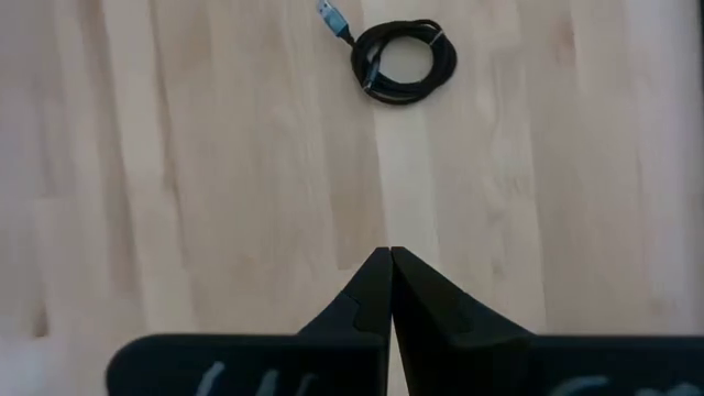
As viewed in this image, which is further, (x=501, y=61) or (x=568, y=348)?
(x=501, y=61)

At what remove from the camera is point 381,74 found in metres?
0.31

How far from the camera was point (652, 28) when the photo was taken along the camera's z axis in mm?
308

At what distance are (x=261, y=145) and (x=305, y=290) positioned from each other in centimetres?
13.7

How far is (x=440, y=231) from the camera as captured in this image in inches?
12.58

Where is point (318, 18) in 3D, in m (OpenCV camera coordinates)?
(-0.031, -0.161, 0.314)

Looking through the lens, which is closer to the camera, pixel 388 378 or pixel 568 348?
pixel 568 348

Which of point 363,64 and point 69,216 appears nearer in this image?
point 363,64

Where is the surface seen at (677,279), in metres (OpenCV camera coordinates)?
(0.290, 0.072, 0.316)

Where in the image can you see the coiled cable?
(402, 63)

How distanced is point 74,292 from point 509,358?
0.41 m

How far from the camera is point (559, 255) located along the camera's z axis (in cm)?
31.8

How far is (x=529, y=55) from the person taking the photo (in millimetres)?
312

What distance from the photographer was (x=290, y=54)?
316mm

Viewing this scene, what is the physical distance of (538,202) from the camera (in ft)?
1.04

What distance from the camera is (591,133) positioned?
0.31m

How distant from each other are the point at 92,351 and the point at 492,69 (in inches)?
17.62

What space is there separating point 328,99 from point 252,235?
140 mm
